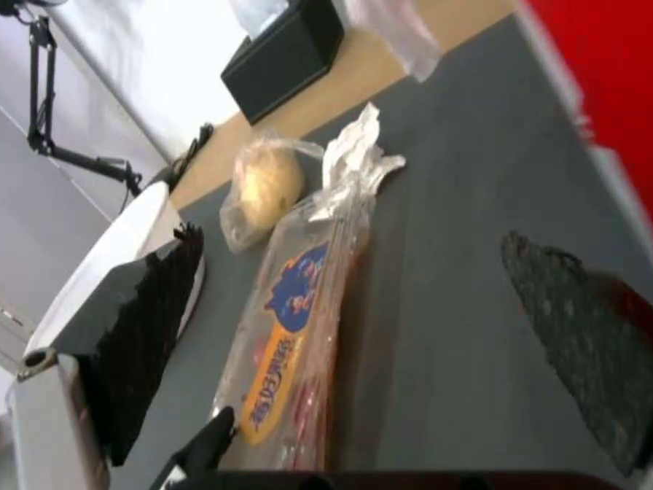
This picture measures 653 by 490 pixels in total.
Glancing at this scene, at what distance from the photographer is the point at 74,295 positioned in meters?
0.495

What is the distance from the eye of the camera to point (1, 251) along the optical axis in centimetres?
97.1

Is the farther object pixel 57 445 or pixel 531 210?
pixel 531 210

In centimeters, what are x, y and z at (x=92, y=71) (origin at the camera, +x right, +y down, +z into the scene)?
(-60.7, -33.8, 89.8)

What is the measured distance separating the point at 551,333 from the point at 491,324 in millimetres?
125

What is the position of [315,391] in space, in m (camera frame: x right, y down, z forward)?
(-0.007, 0.068, 0.219)

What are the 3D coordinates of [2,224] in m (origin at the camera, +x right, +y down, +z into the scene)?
(-0.925, -0.044, 0.988)

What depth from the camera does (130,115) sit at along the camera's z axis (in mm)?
983

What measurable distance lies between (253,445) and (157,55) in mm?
851

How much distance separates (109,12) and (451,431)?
3.210ft

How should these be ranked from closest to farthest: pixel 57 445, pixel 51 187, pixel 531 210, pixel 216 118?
pixel 57 445
pixel 531 210
pixel 216 118
pixel 51 187

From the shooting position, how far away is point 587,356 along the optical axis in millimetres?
86

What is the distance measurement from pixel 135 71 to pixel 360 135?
807mm

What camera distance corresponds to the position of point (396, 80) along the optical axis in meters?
0.451

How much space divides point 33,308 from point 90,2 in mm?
662

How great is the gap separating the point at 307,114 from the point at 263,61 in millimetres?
136

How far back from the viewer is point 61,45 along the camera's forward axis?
86.6 cm

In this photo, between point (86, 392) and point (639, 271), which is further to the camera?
point (639, 271)

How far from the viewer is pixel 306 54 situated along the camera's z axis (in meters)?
0.602

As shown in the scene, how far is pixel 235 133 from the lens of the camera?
795mm

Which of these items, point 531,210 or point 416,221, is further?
point 416,221

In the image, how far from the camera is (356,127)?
350 mm

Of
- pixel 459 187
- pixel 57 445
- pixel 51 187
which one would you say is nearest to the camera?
pixel 57 445
